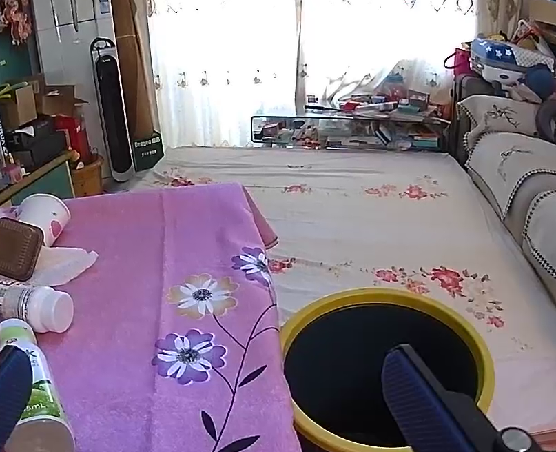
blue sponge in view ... No
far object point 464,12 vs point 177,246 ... Point 464,12
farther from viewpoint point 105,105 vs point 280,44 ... Point 280,44
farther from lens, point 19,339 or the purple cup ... Not found
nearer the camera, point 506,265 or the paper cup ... The paper cup
